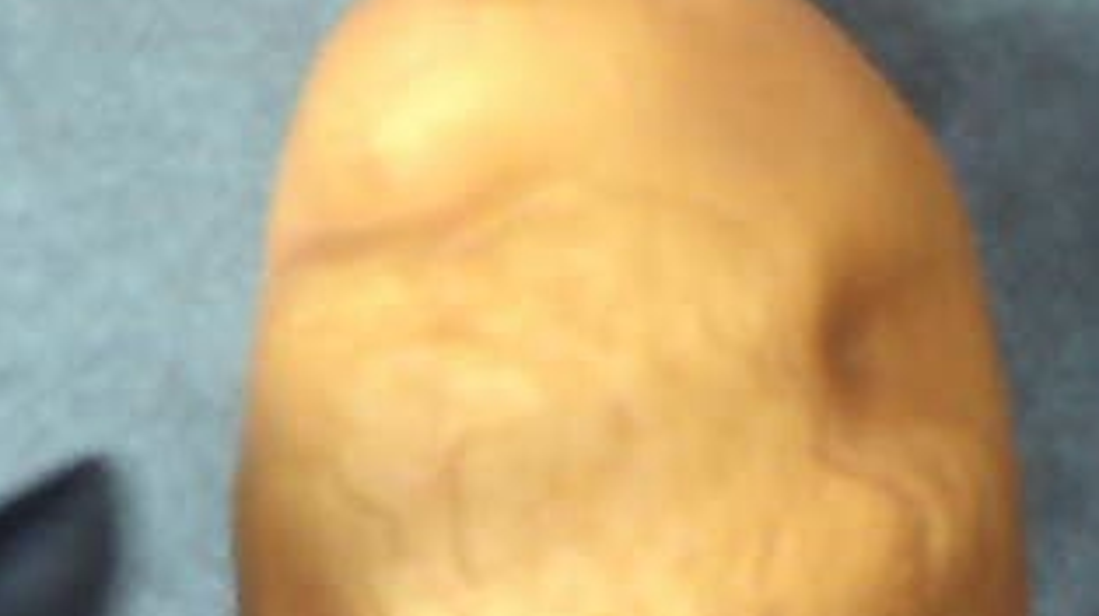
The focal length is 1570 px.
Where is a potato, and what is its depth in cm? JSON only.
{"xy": [628, 540], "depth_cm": 8.9}
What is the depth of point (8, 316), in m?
0.156
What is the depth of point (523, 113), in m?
0.099
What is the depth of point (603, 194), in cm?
9.6
